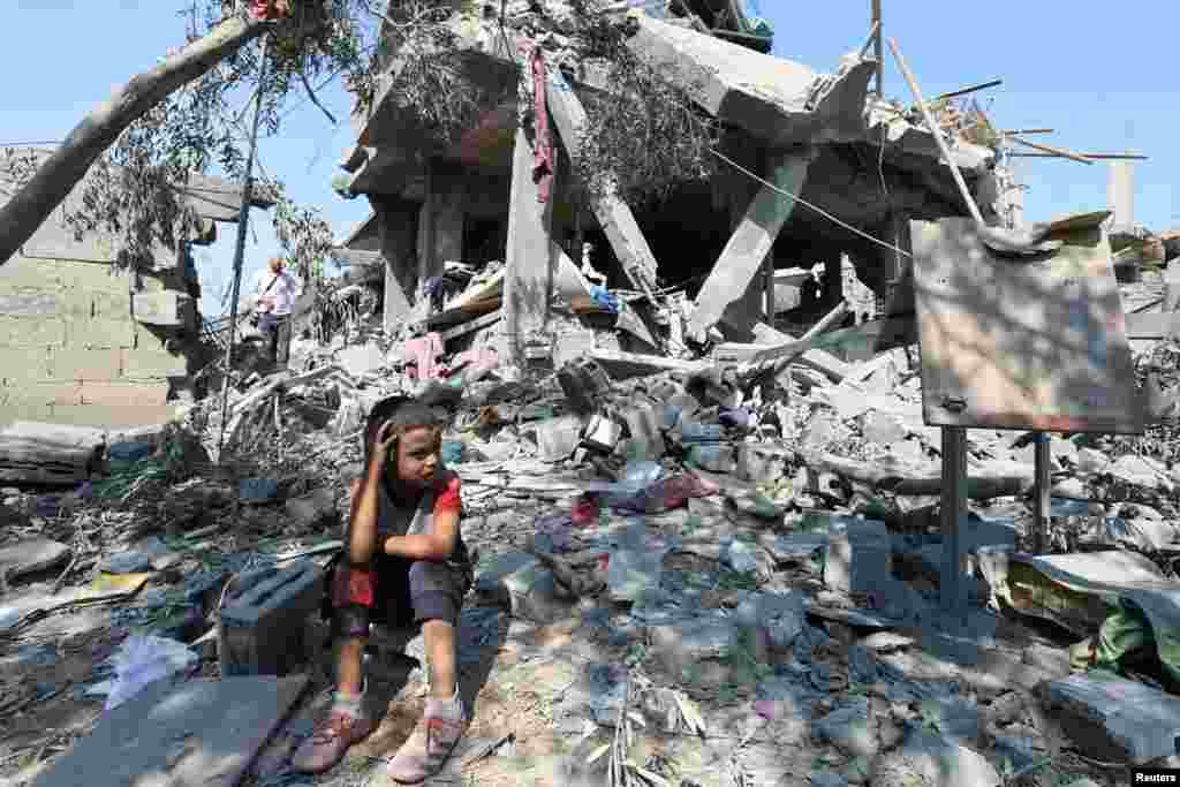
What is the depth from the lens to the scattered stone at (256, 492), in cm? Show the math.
Edges: (238, 490), (278, 490)
Actual size across the line of sight ≈ 27.9 cm
Size in pixels = 278 - 238 = 40 px
Focal length ≈ 640 px
Depth = focal length · actual size / size in pixels = 640 · 27.9 / 40 = 446.4 cm
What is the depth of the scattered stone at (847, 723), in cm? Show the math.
Edges: (816, 730), (877, 730)
Actual size across the line of sight ≈ 18.7 cm
Size in pixels = 877 - 816 = 61 px
Depth = focal length · actual size / size in pixels = 640 · 18.7 / 61 = 196.2 cm
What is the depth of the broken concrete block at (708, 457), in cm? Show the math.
Edges: (687, 455), (735, 459)
Actual size across the line of sight ≈ 35.6 cm
Size in pixels = √((735 - 687)² + (459 - 455)²) = 48 px
Depth = focal length · actual size / size in pixels = 640 · 35.6 / 48 = 474.7 cm
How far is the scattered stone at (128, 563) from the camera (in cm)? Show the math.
Edges: (99, 564), (151, 561)
Actual size across the line of sight ≈ 27.6 cm
Size in pixels = √((151 - 99)² + (564 - 561)²) = 52 px
Depth = focal length · actual size / size in pixels = 640 · 27.6 / 52 = 339.7 cm
